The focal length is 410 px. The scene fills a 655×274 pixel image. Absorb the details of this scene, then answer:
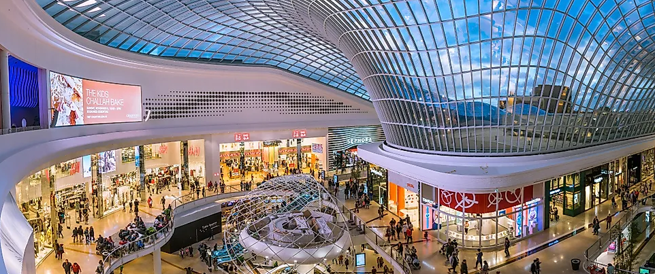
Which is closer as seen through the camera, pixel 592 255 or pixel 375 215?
pixel 592 255

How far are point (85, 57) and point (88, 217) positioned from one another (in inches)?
441

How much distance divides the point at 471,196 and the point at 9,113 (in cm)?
2433

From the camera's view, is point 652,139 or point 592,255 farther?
point 652,139

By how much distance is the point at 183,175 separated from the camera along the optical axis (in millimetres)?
40371

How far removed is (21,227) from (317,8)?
21792 millimetres

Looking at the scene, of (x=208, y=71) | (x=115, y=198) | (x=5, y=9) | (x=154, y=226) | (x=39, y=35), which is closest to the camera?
(x=5, y=9)

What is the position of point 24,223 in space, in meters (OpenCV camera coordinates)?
(-7.34, 2.10, 9.90)

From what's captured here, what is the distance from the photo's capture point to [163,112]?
38.3 meters

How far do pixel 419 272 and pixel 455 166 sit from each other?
8731 millimetres

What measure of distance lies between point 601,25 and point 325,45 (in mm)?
24747

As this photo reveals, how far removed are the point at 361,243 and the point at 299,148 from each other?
77.0ft

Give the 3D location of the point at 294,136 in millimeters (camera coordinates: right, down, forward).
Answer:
(-3822, -80, 47401)

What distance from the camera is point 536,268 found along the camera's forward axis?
20519mm

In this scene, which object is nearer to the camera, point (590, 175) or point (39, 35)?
point (39, 35)

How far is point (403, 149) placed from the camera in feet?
111

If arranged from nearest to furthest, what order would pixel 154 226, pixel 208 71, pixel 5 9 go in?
1. pixel 5 9
2. pixel 154 226
3. pixel 208 71

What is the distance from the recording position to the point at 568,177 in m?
31.0

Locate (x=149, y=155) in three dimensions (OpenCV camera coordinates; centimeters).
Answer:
(-1682, 174, 3865)

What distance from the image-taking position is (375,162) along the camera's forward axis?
3349cm

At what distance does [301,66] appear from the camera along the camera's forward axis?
50099 millimetres

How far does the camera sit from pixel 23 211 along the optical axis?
19.5m

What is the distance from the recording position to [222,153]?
45.2 meters
